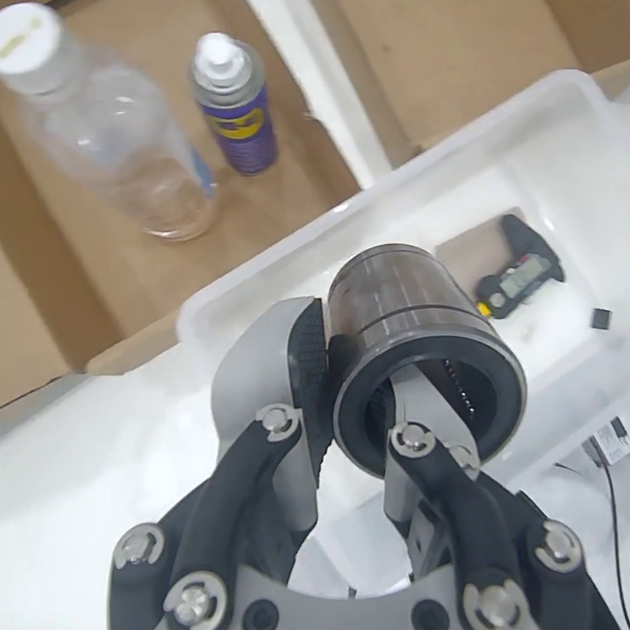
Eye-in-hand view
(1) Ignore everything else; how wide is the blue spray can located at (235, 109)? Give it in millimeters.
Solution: approx. 40 millimeters
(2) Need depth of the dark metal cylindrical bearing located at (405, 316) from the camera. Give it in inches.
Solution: approx. 5 inches
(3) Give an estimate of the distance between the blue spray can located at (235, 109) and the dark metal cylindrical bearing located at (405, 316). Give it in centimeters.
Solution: approx. 19 centimeters
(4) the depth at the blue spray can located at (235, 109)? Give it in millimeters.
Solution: approx. 235 millimeters
